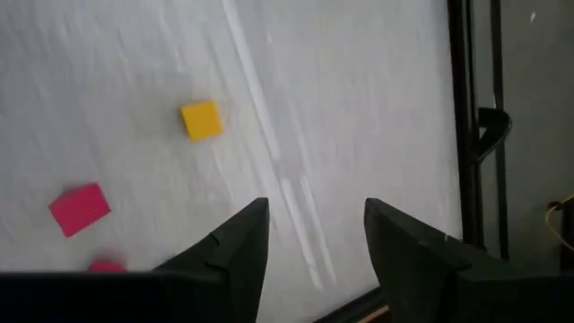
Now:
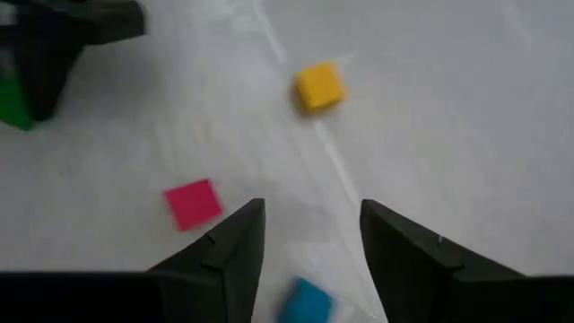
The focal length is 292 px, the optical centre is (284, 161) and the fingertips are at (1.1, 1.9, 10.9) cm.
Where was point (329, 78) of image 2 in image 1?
[212, 115]
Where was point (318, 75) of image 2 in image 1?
[202, 112]
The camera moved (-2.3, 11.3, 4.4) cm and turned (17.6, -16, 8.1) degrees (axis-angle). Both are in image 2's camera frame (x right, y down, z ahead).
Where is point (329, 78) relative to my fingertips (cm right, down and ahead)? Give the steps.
Same point in image 1: (212, 115)
Lens distortion: small
With the camera's turn undone = (212, 115) rotated by (-17.6, 16, -8.1) degrees = (296, 210)
Parallax in y = 210 - 78 = 132 px
Pixels from centre = 210 - 161 = 49 px
Depth = (focal length * move down - pixels from centre * move ahead) / parallax = (292 * 11.3 - 49 * 4.4) / 132 = (3299.6 - 215.6) / 132 = 3084 / 132 = 23.4 cm
Right of the camera = (x - centre x) * depth / focal length = (329 - 284) * 23.4 / 292 = 3.6 cm
Down from the camera = (y - centre y) * depth / focal length = (78 - 161) * 23.4 / 292 = -6.7 cm
Offset = (right, down, depth) - fingertips = (3.6, -6.7, 23.4) - (1.1, 1.9, 10.9) = (2.5, -8.6, 12.5) cm
Between the fingers? no
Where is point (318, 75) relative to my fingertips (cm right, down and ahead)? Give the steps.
Same point in image 1: (202, 112)
Lens distortion: small
With the camera's turn undone = (202, 112) rotated by (-17.6, 16, -8.1) degrees = (286, 209)
Parallax in y = 209 - 75 = 134 px
Pixels from centre = 209 - 161 = 48 px
Depth = (focal length * move down - pixels from centre * move ahead) / parallax = (292 * 11.3 - 48 * 4.4) / 134 = (3299.6 - 211.2) / 134 = 3088.4 / 134 = 23.0 cm
Right of the camera = (x - centre x) * depth / focal length = (318 - 284) * 23.0 / 292 = 2.7 cm
Down from the camera = (y - centre y) * depth / focal length = (75 - 161) * 23.0 / 292 = -6.8 cm
Offset = (right, down, depth) - fingertips = (2.7, -6.8, 23.0) - (1.1, 1.9, 10.9) = (1.6, -8.7, 12.1) cm
Between the fingers? no
